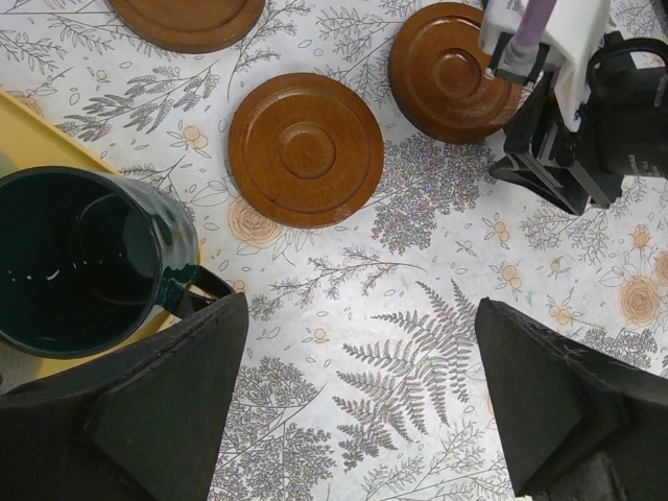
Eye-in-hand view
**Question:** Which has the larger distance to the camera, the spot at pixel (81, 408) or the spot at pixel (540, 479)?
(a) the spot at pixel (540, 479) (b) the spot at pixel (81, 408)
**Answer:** (a) the spot at pixel (540, 479)

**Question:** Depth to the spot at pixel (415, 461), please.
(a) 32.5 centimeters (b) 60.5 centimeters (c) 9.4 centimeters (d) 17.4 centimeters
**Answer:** (a) 32.5 centimeters

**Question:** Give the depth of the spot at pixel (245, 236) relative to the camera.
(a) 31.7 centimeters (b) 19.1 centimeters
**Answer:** (a) 31.7 centimeters

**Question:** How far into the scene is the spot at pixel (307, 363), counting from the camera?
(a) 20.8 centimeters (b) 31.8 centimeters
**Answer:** (b) 31.8 centimeters

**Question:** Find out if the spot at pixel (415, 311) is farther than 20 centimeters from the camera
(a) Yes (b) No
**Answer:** (a) Yes

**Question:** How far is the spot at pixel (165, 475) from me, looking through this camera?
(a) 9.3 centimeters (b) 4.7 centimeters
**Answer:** (a) 9.3 centimeters

